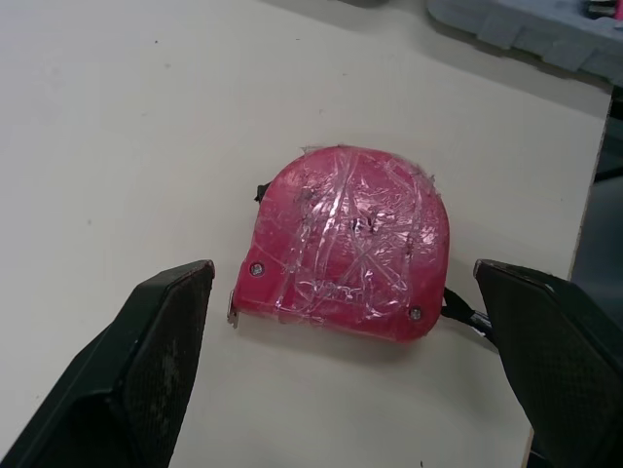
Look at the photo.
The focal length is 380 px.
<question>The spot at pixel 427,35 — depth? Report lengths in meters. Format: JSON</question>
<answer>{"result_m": 0.153}</answer>
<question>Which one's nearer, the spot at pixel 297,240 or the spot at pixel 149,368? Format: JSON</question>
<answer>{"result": "spot at pixel 149,368"}</answer>
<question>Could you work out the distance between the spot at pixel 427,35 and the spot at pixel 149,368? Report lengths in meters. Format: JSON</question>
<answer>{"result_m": 0.155}</answer>
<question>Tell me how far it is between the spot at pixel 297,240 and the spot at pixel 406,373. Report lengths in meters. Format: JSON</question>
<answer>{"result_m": 0.049}</answer>
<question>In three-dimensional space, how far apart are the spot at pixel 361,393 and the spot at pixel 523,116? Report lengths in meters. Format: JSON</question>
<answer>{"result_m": 0.114}</answer>
